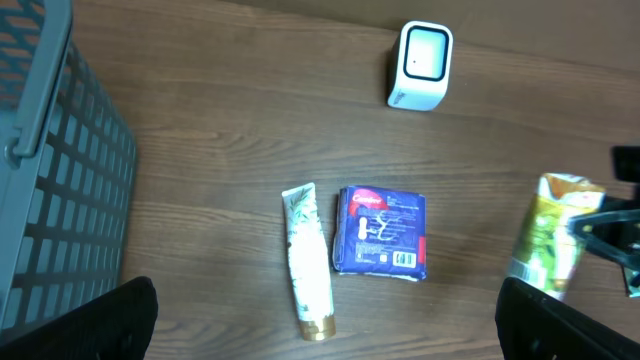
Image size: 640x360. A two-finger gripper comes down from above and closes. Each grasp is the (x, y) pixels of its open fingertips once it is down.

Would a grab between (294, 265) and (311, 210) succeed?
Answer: No

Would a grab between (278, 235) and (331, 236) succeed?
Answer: Yes

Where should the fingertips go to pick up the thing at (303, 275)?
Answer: [[283, 265], [329, 253]]

